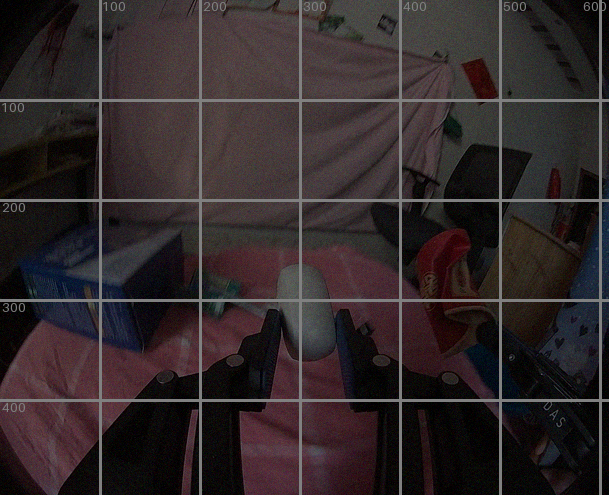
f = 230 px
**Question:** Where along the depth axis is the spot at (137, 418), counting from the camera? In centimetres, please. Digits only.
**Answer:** 4.2

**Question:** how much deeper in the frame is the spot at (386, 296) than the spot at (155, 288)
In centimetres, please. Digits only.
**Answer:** 13.6

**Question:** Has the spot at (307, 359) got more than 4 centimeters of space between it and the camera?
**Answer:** yes

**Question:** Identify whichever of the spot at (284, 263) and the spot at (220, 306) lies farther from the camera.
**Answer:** spot at (284, 263)

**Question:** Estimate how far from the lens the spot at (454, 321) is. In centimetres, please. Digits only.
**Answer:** 12.9

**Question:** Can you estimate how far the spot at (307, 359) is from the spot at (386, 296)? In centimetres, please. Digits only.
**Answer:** 24.6

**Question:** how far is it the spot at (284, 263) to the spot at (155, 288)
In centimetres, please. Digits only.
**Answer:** 19.3

